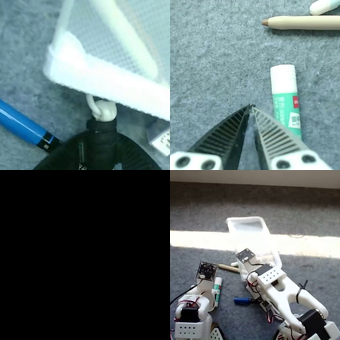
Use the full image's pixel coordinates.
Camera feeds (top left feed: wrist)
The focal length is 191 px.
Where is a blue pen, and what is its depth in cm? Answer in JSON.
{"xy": [14, 121], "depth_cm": 11.4}
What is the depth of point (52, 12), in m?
0.098
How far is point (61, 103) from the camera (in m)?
0.118
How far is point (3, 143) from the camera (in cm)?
13.2
